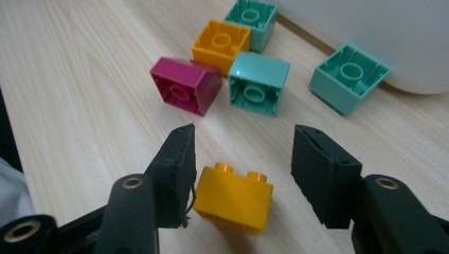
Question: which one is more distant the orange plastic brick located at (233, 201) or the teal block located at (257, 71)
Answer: the teal block

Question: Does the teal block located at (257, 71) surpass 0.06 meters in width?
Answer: no

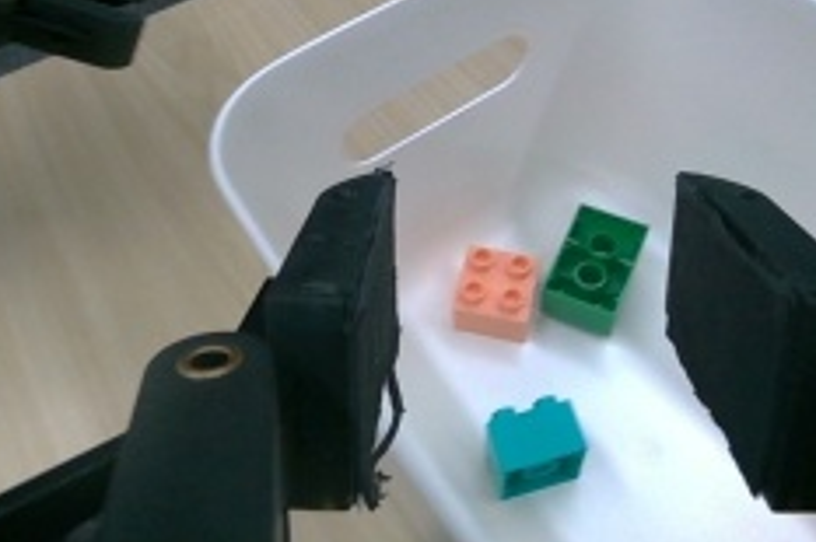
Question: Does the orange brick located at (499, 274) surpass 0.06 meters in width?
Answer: no

